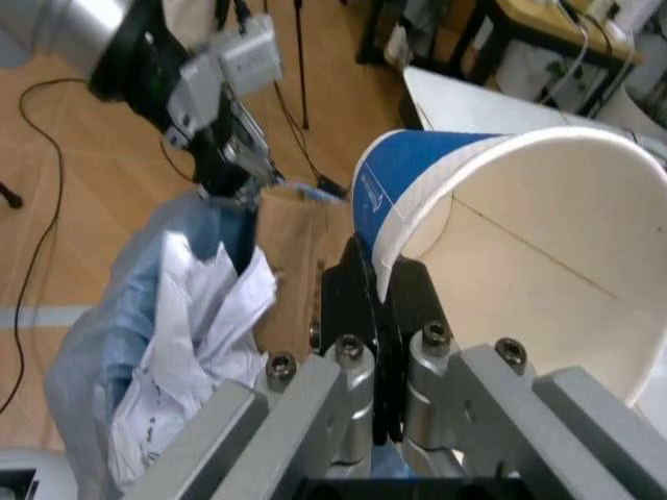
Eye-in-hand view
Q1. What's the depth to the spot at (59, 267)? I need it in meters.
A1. 1.04 m

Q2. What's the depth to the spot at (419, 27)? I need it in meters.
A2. 1.93 m

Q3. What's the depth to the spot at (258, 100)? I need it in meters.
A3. 1.66 m

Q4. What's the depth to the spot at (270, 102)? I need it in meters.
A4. 1.67 m

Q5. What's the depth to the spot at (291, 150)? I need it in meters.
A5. 1.56 m

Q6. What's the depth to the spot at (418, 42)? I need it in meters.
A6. 1.99 m

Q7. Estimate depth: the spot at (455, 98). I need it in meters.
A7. 0.60 m

